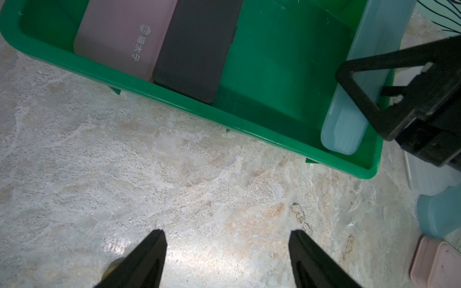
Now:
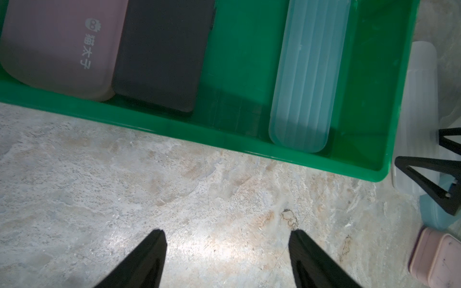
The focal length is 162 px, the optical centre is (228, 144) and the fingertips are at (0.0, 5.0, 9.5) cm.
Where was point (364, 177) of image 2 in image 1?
[356, 173]
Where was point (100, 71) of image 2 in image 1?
[145, 64]
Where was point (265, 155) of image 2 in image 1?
[272, 141]
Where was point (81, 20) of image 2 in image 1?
[137, 25]
